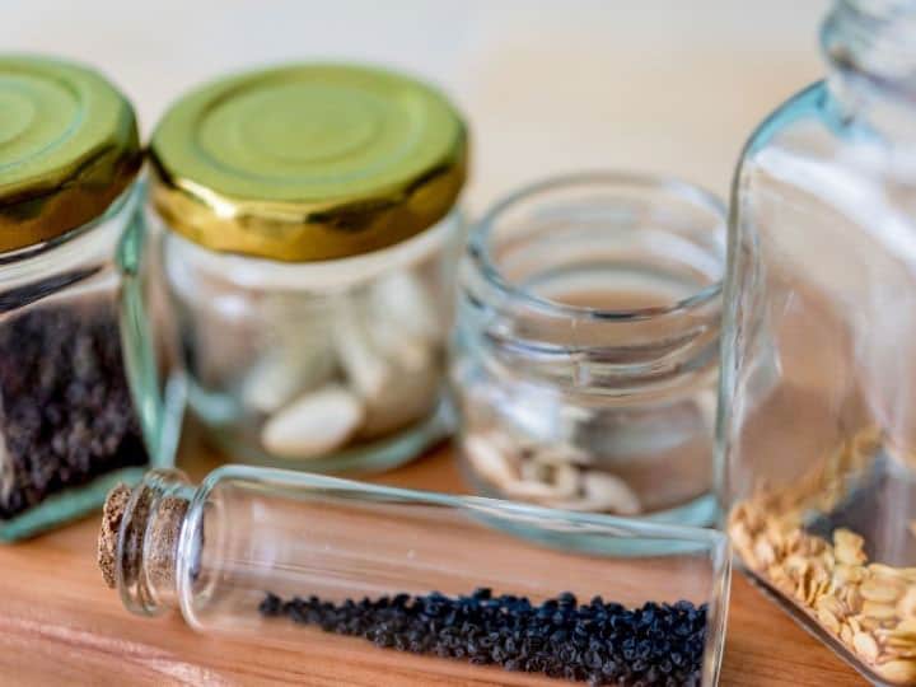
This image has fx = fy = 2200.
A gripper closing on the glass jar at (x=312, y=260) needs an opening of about 4cm.
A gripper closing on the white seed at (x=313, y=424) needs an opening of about 1cm.
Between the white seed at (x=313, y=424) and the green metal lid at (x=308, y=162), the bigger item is the green metal lid.
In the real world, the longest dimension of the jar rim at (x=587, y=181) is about 4cm.
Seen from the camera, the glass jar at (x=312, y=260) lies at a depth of 30cm.
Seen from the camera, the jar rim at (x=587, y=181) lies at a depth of 34cm.
